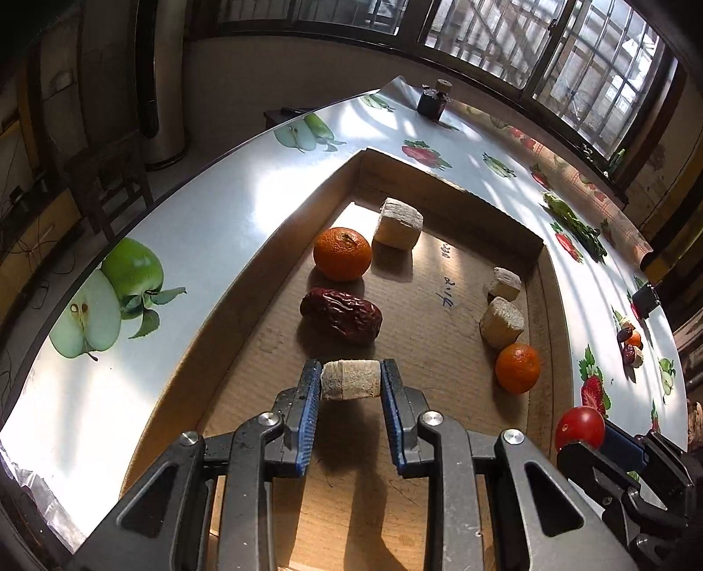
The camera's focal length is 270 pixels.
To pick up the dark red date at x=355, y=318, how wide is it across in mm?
20 mm.

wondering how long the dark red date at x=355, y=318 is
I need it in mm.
43 mm.

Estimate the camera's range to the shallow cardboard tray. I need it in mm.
99 mm.

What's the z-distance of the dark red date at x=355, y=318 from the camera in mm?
135 mm.

